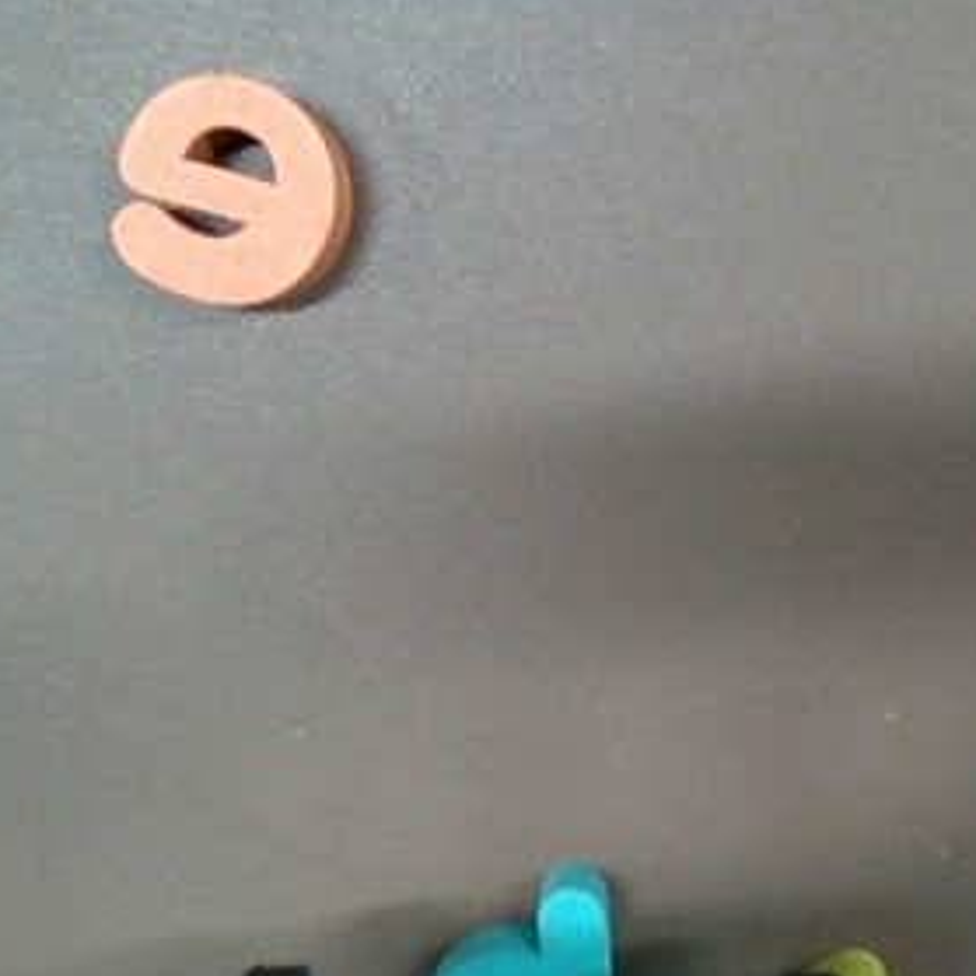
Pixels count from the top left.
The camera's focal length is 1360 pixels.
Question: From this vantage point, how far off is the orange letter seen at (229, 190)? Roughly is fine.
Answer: Approximately 15 cm.

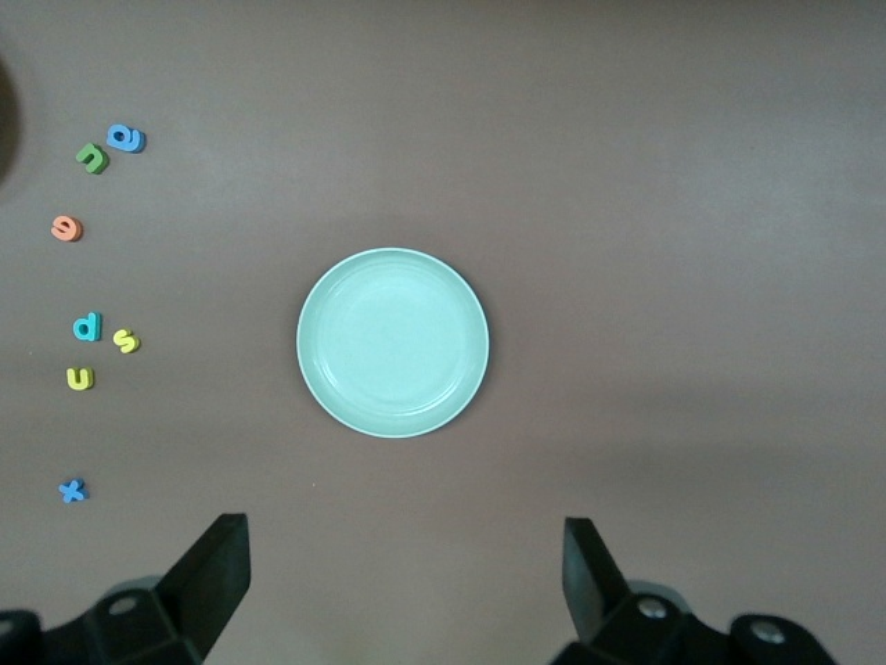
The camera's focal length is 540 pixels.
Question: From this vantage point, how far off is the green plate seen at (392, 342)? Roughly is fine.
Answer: Approximately 57 cm.

